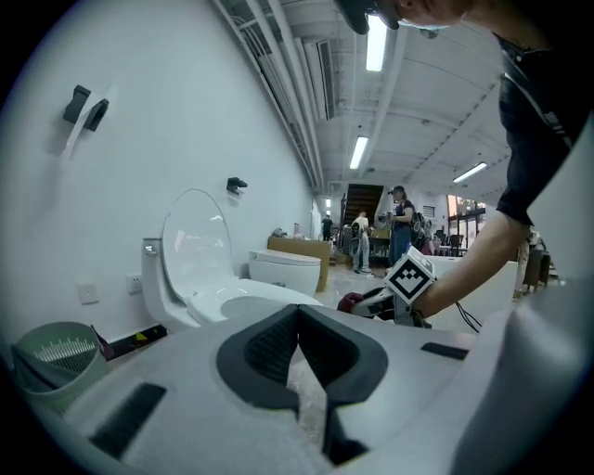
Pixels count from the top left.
the cloth at pixel (350, 302)/the surface at (326, 176) farther from lens	The surface at (326, 176)
straight-line distance the toilet at pixel (209, 287) to the cloth at pixel (350, 302)	0.50 m
depth at the surface at (307, 177)	4.16 m
